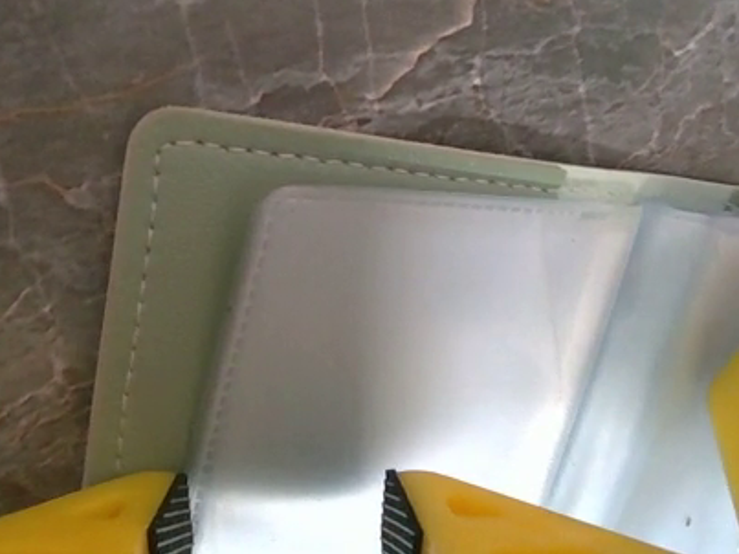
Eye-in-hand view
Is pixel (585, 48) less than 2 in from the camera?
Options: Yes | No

No

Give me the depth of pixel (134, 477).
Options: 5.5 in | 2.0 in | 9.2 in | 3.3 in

3.3 in

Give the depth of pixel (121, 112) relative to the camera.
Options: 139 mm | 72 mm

72 mm

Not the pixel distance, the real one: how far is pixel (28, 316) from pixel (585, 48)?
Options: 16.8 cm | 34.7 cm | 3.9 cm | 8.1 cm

8.1 cm

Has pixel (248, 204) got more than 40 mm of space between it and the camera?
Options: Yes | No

Yes

